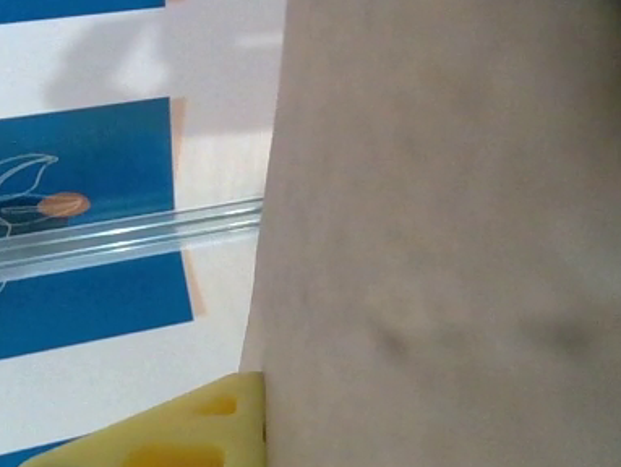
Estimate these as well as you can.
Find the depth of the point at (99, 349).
31.1 inches
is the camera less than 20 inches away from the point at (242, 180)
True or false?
False
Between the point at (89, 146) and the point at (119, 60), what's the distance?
5.5 inches
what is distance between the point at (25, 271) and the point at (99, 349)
5.6 inches
